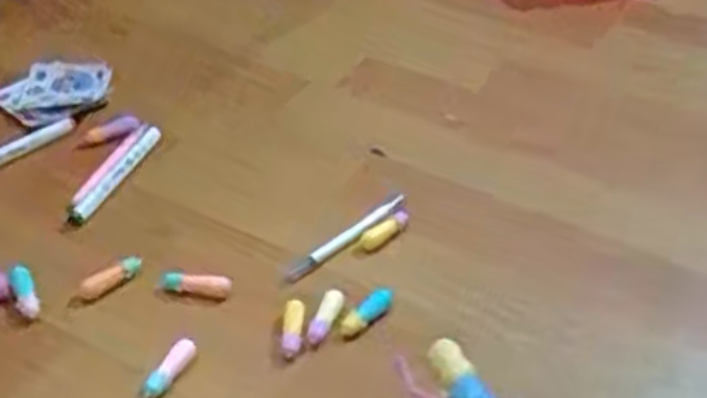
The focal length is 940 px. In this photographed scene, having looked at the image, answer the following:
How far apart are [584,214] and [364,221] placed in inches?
8.02

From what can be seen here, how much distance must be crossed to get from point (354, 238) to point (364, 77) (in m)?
0.320

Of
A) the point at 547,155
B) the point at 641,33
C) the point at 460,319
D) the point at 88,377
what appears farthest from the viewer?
the point at 641,33

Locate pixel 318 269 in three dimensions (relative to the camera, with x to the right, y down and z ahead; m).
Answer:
(-0.027, 0.055, 0.735)

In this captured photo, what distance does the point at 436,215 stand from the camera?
2.706 ft

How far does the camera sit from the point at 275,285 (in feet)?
2.388

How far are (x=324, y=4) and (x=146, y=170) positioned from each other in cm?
33.5

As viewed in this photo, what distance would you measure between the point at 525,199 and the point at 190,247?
0.298 meters

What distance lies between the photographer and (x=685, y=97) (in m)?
0.997

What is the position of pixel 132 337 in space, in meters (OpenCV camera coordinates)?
(-0.163, 0.102, 0.686)

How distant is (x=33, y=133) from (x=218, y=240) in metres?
0.223

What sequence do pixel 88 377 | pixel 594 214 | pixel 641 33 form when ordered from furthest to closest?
pixel 641 33 → pixel 594 214 → pixel 88 377

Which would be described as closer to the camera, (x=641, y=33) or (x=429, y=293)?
(x=429, y=293)

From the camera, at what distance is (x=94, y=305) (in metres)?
0.704

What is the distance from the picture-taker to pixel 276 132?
88.1 centimetres

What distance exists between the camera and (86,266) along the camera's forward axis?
0.721 m

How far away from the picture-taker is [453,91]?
0.978 metres

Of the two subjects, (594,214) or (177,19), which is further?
(177,19)

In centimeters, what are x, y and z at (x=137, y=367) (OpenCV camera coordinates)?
(-15.2, 11.9, 65.9)

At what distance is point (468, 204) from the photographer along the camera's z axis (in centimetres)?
83.4

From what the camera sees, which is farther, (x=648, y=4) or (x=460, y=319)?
(x=648, y=4)

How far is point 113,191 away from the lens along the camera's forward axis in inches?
31.84

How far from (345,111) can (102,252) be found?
274 millimetres
